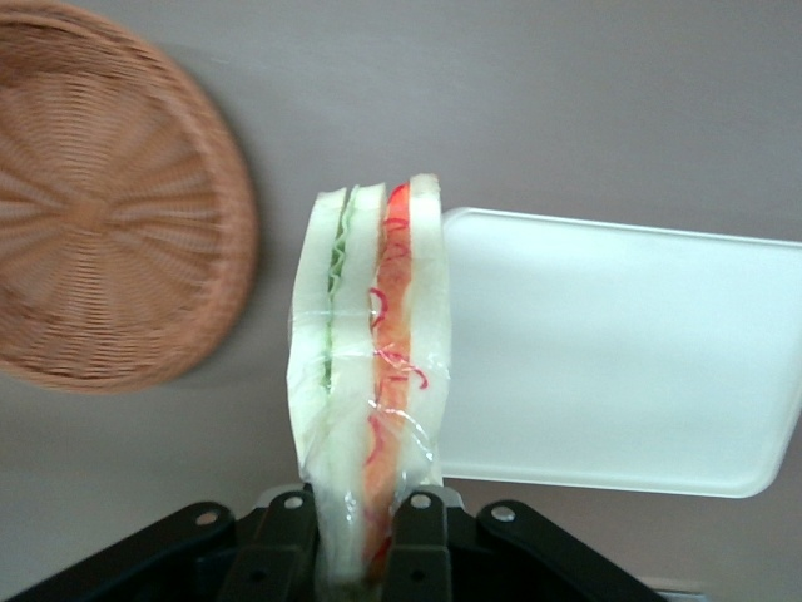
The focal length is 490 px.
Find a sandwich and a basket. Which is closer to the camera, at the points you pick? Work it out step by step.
Sandwich: pixel (371, 376), depth ≈ 13.3 cm
Basket: pixel (108, 202), depth ≈ 40.5 cm
Compare the depths: 13.3 < 40.5
Closer to the camera: sandwich
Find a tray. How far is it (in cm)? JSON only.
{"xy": [614, 353], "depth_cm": 46.0}
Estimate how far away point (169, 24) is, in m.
0.380
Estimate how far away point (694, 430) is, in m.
0.484
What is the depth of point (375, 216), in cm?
16.2
